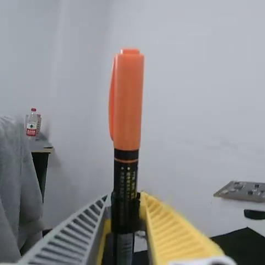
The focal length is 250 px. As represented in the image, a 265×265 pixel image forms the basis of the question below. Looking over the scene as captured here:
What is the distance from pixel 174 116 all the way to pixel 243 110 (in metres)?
0.262

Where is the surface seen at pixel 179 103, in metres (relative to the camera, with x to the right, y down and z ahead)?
(0.163, -0.103, 0.872)

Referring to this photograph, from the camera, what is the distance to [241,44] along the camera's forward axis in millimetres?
681

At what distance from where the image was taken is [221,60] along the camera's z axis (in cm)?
73.1

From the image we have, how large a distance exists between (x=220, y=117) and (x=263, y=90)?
141mm

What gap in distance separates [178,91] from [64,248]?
0.830 m

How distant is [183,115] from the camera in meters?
0.858

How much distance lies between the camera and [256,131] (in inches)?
25.76

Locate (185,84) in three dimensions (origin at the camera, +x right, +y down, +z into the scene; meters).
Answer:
(0.180, -0.161, 0.844)

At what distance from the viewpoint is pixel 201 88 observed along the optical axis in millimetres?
793

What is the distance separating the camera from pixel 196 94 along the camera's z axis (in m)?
0.809

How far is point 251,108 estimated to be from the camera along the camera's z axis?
0.664 meters

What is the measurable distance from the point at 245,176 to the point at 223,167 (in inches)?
2.80

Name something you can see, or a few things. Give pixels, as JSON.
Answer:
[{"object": "marker", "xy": [127, 110]}]

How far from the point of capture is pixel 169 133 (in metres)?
0.916
